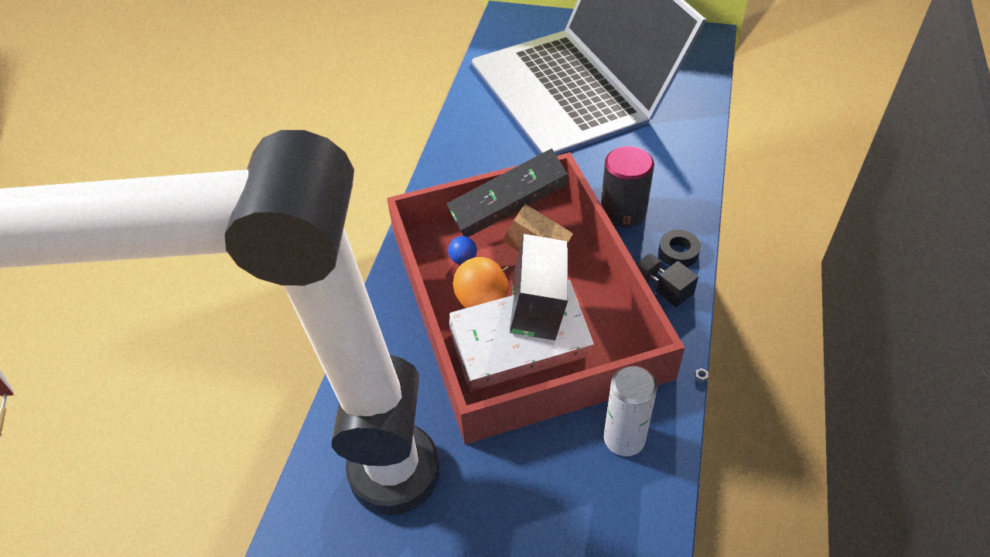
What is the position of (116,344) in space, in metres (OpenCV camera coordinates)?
(-0.939, 0.164, 1.996)

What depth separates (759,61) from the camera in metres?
2.650

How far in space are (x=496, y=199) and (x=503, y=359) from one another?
0.257 metres

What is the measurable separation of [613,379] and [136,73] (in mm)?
2388

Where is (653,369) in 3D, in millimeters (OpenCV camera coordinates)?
(207, 118, 1049)

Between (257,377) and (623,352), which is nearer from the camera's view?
(623,352)

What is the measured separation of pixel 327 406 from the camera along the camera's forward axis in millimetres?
1081

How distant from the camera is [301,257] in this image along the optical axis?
629mm

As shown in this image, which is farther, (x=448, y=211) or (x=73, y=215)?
(x=448, y=211)

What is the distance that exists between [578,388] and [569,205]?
38.2 cm

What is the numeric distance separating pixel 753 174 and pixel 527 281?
4.907 feet

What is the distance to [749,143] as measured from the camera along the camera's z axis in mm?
2393

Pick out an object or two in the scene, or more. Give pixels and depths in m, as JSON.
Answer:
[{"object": "plug", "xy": [650, 267], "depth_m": 1.184}]

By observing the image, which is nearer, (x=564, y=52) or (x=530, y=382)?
(x=530, y=382)

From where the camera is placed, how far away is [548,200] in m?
1.313

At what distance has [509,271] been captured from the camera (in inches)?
48.01

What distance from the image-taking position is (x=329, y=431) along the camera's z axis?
1.057 meters

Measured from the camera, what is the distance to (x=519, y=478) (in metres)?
1.005
